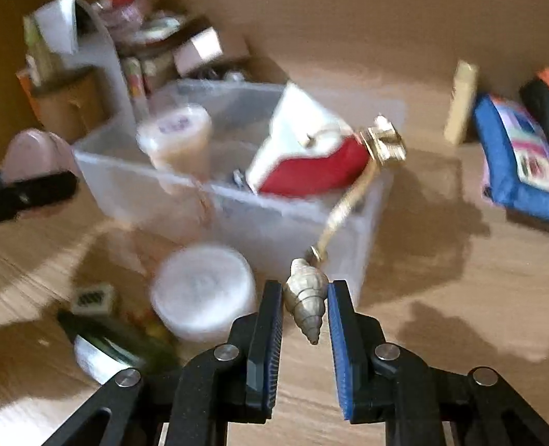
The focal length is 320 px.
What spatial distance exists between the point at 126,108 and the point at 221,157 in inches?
6.52

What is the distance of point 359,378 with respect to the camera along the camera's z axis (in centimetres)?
7.0

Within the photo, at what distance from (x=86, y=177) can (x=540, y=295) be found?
15.51 inches

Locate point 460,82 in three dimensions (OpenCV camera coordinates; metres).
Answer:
(0.204, -0.156, 0.289)

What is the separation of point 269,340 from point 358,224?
8.0 cm

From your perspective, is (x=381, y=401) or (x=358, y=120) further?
(x=358, y=120)

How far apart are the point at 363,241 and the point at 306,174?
0.166 feet

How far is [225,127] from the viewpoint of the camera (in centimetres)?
35.4

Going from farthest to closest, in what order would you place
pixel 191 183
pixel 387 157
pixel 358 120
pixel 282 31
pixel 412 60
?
pixel 282 31 > pixel 412 60 > pixel 358 120 > pixel 191 183 > pixel 387 157

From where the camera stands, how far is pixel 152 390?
2.80 inches

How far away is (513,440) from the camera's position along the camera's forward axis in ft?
0.144

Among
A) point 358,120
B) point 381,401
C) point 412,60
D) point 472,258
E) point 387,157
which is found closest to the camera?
point 381,401

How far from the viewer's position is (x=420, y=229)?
0.803 ft

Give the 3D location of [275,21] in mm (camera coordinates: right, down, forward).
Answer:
(-3, -261, 358)

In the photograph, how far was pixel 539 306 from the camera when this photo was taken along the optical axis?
0.172 meters

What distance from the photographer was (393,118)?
256 mm

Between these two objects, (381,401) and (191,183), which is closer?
(381,401)

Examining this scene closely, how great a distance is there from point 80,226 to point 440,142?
414mm

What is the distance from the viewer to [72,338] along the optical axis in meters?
0.159

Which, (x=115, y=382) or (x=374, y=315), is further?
(x=374, y=315)

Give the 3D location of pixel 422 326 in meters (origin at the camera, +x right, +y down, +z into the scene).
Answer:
(0.093, 0.067, 0.182)

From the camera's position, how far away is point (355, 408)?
64mm

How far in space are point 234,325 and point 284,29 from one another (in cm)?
38.8
